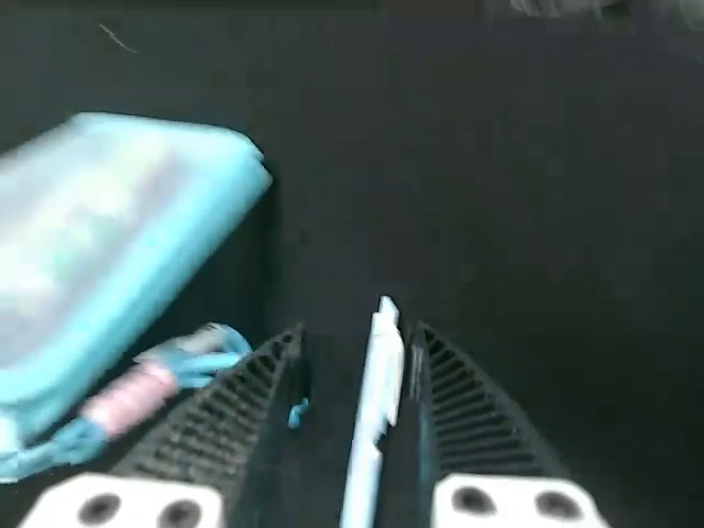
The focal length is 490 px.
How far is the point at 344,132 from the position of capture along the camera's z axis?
32.1 centimetres

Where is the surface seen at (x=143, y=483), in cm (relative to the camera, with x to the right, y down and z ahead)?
(-3.3, 3.3, 7.4)

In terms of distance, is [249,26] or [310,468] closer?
[310,468]

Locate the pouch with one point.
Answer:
(110, 231)

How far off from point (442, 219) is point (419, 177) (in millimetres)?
33

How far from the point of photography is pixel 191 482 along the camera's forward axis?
0.078 m

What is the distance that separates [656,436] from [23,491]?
297mm

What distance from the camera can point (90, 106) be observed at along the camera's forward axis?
0.348m

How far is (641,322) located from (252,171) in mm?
223

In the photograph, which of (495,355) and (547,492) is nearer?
(547,492)

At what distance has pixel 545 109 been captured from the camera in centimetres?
32.0

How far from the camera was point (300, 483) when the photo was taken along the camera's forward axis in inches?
9.02

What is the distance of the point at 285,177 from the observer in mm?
307

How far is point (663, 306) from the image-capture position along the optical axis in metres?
0.254

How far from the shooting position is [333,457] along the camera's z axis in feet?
0.765

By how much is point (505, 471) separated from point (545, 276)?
19.9cm

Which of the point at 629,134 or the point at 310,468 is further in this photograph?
the point at 629,134

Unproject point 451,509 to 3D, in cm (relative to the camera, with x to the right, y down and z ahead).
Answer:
(1.3, 3.6, 7.2)
